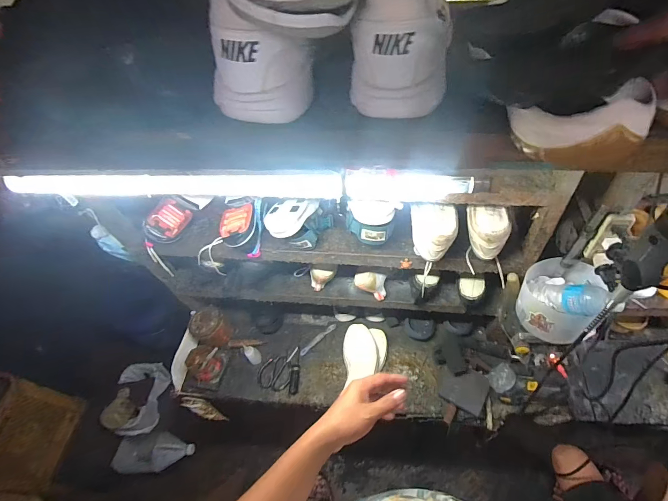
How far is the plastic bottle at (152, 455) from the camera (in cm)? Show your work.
Opposite edges: (110, 464), (195, 447)
Real size ≈ 36.9 cm
Size in the image = √((195 − 110)² + (464 − 447)²) = 87 px
Focal length ≈ 340 px
Distance from the camera = focal length × real size / size in the image = 340 × 36.9 / 87 = 144.2 cm
